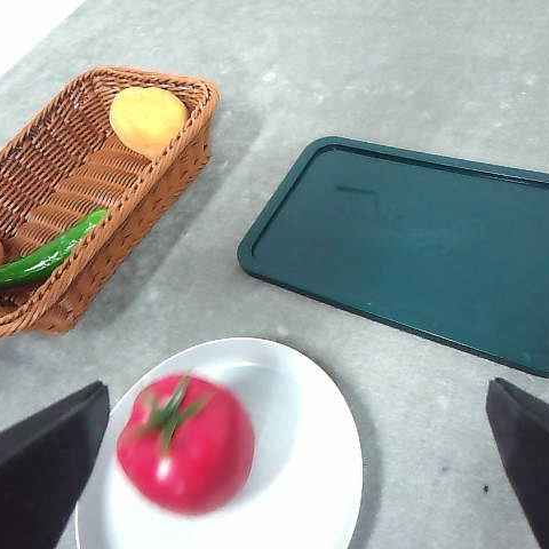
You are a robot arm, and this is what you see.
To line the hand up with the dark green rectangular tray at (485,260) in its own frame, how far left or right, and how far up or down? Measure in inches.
5.3 in to the right, then 2.2 in down

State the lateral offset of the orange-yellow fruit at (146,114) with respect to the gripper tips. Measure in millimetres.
138 mm to the left

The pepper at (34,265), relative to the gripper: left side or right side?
Left

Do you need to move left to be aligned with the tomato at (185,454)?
Yes

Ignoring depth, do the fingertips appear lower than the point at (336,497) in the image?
No

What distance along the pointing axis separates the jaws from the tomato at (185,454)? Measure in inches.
5.0 in

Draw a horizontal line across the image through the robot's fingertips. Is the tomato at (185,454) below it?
Yes

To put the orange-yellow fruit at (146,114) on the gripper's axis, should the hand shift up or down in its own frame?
Up

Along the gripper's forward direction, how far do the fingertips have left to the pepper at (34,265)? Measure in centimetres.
30.9 cm

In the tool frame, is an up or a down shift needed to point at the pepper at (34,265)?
Down

